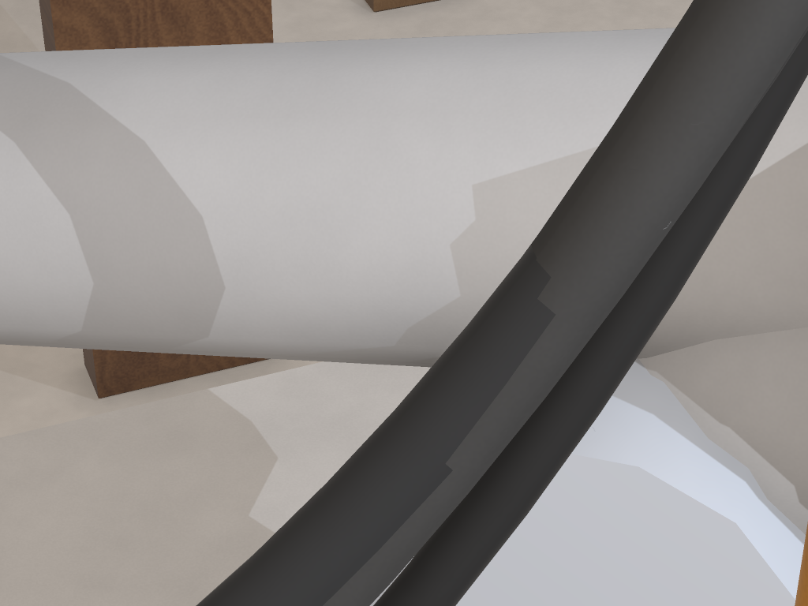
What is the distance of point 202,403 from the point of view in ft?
2.42

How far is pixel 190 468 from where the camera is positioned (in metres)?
0.71

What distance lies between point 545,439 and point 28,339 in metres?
0.28

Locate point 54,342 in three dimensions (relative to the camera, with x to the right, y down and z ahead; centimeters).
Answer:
(-9.1, 1.0, 52.4)

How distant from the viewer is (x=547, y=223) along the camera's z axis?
25.5 centimetres

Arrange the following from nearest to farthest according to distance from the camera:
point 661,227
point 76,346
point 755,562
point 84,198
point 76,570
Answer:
1. point 661,227
2. point 755,562
3. point 84,198
4. point 76,346
5. point 76,570

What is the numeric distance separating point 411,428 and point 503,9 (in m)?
2.66

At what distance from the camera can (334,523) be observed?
0.868 feet

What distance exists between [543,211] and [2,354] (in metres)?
1.88

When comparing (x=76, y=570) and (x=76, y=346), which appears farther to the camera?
(x=76, y=570)

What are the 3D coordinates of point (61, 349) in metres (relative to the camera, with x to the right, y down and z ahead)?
(-0.383, 0.052, 2.244)

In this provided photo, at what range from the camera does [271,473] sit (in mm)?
705

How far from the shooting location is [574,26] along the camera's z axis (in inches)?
111.76

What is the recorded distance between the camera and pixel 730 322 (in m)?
0.41

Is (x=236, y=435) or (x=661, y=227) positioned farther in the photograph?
(x=236, y=435)

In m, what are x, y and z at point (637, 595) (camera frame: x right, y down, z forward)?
(0.049, 0.062, 0.425)

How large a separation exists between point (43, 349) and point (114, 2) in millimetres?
493

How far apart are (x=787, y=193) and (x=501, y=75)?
7.4cm

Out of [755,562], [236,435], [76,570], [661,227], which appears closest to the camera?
[661,227]

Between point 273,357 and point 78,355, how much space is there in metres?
1.77

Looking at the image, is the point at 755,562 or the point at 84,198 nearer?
the point at 755,562

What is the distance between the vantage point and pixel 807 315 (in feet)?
1.32

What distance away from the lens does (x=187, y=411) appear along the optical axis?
2.404 ft
